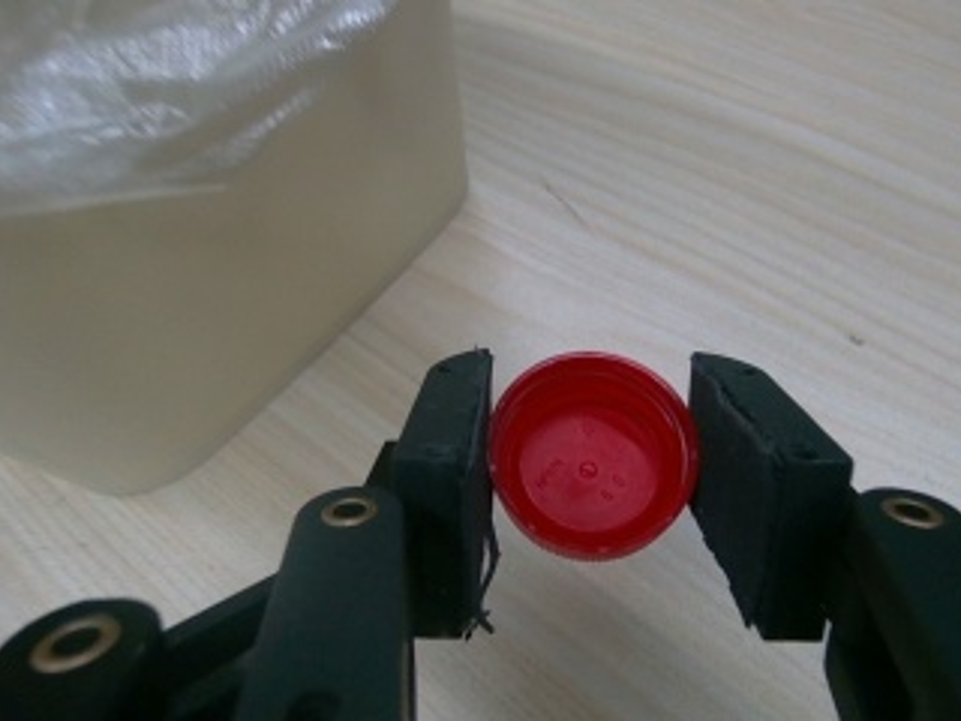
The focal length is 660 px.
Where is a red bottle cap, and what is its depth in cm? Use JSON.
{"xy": [593, 443], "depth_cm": 9.5}
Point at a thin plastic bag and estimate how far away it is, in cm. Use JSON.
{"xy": [82, 100], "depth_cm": 8.1}
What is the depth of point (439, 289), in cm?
18.3
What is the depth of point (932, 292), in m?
0.176
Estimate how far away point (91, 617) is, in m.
0.057
